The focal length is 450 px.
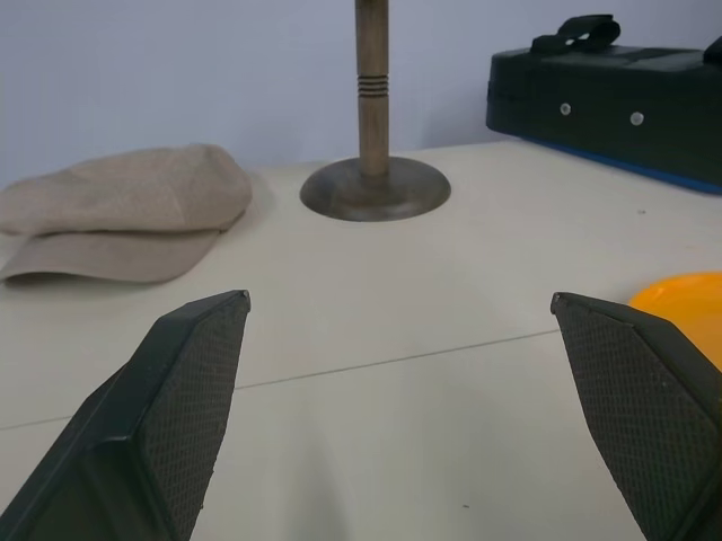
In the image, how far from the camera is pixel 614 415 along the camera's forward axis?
79 mm

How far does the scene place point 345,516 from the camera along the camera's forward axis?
179 mm

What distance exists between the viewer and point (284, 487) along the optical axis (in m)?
0.192

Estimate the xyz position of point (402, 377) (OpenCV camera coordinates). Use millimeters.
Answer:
(22, 56, 244)

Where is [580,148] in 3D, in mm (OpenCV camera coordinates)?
(265, -154, 537)

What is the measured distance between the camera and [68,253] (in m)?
0.321

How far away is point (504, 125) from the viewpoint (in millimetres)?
621

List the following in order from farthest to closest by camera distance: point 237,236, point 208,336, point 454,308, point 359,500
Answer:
1. point 237,236
2. point 454,308
3. point 359,500
4. point 208,336

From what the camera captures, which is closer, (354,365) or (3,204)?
(354,365)

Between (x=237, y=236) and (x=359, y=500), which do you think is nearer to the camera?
(x=359, y=500)

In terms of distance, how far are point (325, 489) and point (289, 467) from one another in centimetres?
2.1

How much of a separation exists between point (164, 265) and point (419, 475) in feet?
0.835

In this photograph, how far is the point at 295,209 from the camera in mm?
448

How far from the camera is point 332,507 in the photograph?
0.183m

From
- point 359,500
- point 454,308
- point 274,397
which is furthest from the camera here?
point 454,308

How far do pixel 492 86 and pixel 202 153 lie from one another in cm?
41.8

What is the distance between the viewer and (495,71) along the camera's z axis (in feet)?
2.002

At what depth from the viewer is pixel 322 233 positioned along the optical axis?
0.399m

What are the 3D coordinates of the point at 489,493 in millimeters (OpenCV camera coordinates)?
(51, 88, 177)

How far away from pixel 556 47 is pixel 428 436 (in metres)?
0.571

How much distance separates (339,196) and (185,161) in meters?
0.145

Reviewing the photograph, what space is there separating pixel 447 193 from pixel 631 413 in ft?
1.310
